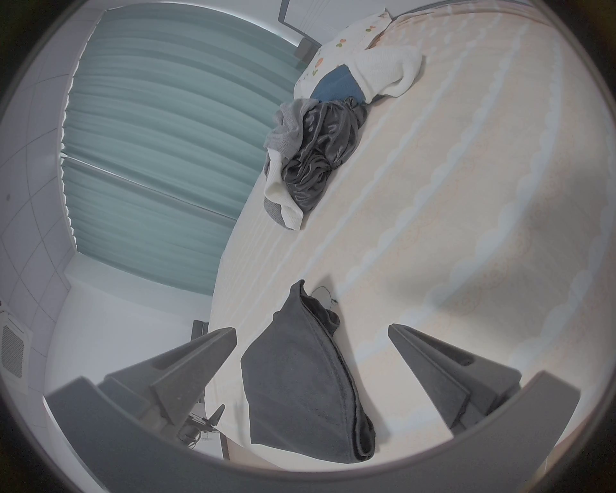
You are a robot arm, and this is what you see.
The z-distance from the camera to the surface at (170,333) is 2026mm.
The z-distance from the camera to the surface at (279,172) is 270mm.
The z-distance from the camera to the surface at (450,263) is 107mm.
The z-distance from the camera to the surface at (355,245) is 201mm.
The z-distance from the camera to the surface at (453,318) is 93mm.
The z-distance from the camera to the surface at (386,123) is 209mm.
